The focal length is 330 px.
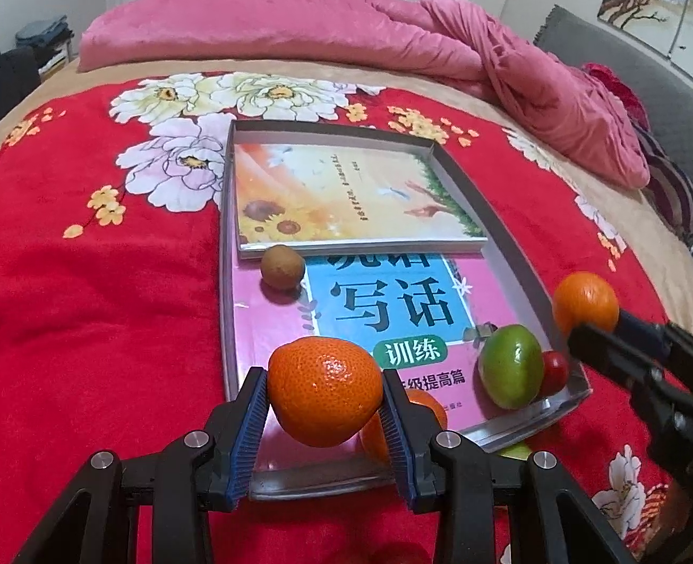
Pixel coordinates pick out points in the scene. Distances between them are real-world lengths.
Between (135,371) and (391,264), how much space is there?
18.1 centimetres

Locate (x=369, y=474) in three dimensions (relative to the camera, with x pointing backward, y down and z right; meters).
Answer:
(-0.140, 0.094, 0.012)

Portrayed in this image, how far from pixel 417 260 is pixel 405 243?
19mm

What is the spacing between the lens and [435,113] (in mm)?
421

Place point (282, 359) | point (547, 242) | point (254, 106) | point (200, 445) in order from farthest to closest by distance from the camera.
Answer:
point (254, 106) > point (547, 242) > point (282, 359) > point (200, 445)

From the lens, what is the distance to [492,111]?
1.938 ft

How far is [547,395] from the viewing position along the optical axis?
181mm

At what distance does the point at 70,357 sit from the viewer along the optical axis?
14.0 centimetres

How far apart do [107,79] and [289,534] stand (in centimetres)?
66.8

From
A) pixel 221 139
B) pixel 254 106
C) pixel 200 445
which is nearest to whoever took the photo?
pixel 200 445

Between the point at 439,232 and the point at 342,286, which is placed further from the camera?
the point at 439,232

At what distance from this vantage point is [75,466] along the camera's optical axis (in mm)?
101

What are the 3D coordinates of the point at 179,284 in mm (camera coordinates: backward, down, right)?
(-181, 1, -101)

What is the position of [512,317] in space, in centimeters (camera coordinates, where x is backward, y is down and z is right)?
(-23.7, 2.7, 13.3)

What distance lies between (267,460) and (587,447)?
230 mm

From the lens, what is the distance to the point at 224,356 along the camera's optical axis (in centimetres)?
13.4

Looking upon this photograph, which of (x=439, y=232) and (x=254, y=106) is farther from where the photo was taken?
(x=254, y=106)

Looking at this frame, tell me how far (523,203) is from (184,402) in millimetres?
383

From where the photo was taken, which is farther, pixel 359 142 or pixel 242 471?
pixel 359 142

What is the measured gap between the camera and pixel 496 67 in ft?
1.789

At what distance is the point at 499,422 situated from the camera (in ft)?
0.580

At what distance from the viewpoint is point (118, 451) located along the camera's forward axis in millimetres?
116

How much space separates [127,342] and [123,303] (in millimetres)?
27
